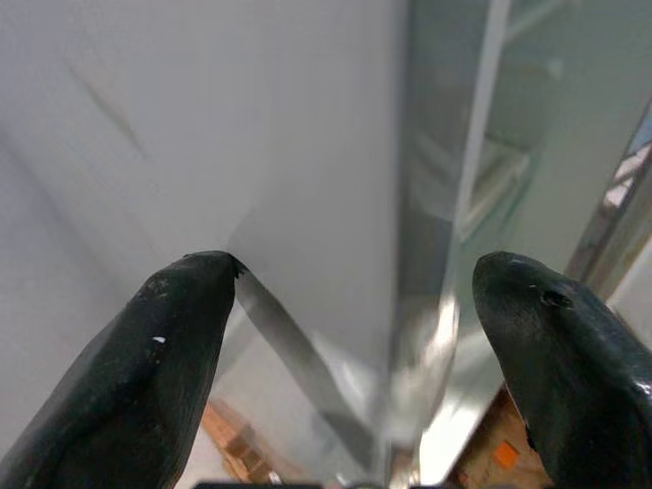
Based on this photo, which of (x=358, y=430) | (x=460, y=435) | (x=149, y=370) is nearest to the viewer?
(x=149, y=370)

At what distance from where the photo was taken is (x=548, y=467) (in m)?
0.073

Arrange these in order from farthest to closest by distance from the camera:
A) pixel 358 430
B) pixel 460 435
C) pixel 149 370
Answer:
pixel 460 435 > pixel 358 430 > pixel 149 370

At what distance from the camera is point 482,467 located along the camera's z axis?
2.215 feet

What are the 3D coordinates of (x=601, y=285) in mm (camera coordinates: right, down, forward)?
(382, 61, 574)

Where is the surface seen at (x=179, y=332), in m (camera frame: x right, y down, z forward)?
(-0.025, 0.015, 0.068)

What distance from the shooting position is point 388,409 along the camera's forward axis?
0.348ft

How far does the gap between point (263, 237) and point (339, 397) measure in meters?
0.055

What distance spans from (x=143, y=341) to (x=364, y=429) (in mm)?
82

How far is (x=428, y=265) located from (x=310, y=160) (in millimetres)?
34

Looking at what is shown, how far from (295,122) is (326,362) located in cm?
6.7

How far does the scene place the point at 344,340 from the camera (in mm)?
99

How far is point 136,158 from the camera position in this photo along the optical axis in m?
0.111

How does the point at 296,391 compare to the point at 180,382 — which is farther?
the point at 296,391

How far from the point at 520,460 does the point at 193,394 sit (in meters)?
0.762

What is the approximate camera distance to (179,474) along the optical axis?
0.239ft

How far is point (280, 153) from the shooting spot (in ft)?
0.249

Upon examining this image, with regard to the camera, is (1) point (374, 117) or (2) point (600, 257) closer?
(1) point (374, 117)

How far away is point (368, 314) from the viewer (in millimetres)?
88

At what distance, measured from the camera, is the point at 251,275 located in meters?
0.102

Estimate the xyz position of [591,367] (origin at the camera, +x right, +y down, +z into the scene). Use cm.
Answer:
(3.9, 1.8, 6.0)
